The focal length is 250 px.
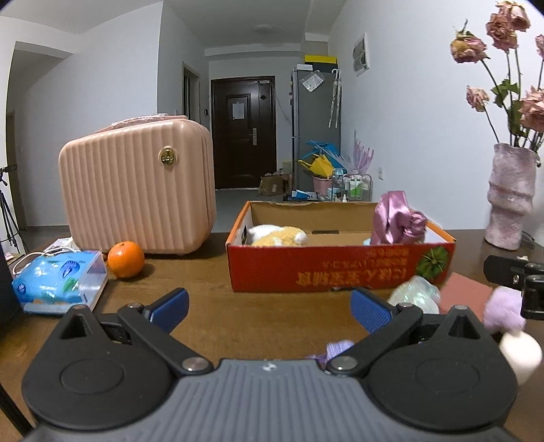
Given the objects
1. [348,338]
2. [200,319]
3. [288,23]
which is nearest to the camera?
[348,338]

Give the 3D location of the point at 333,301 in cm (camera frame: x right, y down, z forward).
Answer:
(7.9, 9.4, 30.7)

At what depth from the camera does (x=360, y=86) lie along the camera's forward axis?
194.2 cm

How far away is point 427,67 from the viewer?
36.02 inches

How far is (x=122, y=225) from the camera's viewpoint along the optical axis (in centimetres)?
39.8

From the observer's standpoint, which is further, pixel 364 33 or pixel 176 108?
pixel 176 108

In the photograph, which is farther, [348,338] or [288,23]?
[288,23]

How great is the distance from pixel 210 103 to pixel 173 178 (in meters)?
4.547

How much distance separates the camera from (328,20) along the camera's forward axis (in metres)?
2.387

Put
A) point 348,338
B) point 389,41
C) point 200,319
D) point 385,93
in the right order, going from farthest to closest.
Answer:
point 385,93
point 389,41
point 200,319
point 348,338

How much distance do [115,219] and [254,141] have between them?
14.385 ft

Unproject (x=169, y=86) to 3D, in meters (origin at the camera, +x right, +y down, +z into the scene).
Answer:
(-1.186, -1.644, 2.472)

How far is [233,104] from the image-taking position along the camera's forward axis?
13.943 feet

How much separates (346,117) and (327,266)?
8.537 ft

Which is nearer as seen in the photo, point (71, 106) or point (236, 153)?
point (71, 106)

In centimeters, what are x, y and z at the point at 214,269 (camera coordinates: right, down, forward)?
(-8.9, 6.7, 39.1)

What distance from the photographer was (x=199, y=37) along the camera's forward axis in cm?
311.5

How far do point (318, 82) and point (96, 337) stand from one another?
3.086 m

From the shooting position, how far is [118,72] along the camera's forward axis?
2.050 meters

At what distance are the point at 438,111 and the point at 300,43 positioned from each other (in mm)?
3711

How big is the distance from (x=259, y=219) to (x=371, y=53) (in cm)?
189.0

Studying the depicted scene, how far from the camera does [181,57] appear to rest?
2.665 metres

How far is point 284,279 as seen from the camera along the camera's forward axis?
322 mm
